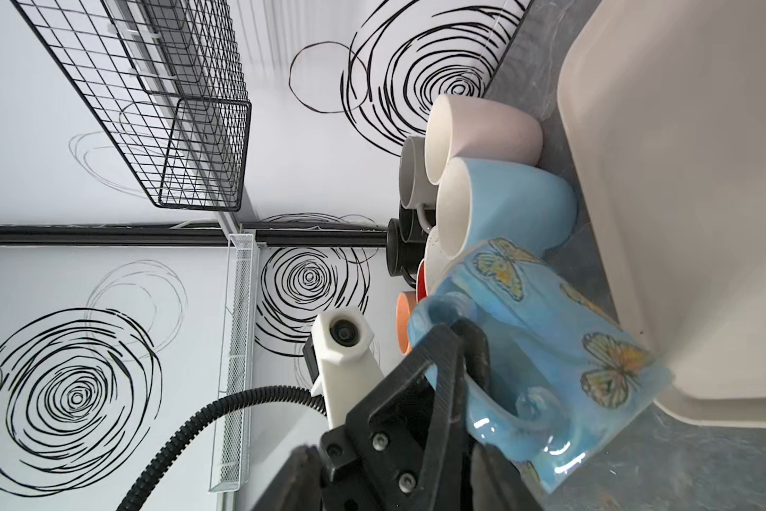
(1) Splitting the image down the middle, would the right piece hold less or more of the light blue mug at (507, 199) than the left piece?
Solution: more
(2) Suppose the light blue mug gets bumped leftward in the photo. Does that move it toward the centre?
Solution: yes
